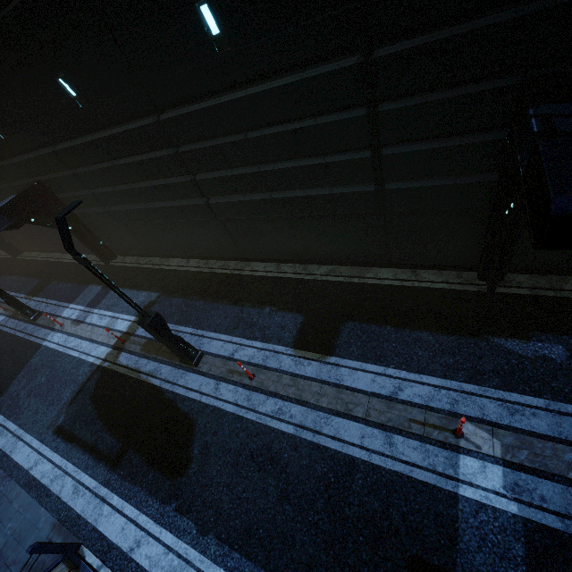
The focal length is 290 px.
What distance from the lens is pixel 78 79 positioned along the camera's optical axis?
27.7 ft

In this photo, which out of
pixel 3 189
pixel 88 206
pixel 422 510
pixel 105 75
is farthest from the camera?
pixel 3 189

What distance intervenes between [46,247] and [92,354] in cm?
1357

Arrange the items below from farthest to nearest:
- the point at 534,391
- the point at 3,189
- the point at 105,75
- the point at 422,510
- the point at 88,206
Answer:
the point at 3,189 → the point at 88,206 → the point at 105,75 → the point at 534,391 → the point at 422,510

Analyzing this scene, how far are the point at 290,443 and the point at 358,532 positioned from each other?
7.06ft

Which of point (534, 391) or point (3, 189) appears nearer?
point (534, 391)

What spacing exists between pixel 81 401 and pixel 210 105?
10.5 metres

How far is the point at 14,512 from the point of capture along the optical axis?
8.12m

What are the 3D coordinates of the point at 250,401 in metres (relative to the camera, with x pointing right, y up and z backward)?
(-0.99, -3.24, -8.02)

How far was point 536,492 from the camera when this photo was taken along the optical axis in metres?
5.12

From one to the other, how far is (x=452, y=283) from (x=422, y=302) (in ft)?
3.56

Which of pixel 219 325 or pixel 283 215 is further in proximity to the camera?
pixel 219 325

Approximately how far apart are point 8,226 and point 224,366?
38.5ft

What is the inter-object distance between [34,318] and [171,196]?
1066 cm

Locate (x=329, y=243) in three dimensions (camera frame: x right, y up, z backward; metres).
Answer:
(1.50, 1.47, -9.90)

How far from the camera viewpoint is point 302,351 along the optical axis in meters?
8.53

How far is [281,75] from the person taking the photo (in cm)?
653

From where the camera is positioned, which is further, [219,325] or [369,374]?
[219,325]

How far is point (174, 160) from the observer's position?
30.2 feet

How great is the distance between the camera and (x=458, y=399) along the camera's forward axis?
6453 mm

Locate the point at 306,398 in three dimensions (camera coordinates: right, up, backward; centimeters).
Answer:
(53, -296, -756)

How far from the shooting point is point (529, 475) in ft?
17.4

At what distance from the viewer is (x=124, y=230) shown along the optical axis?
14.3 meters
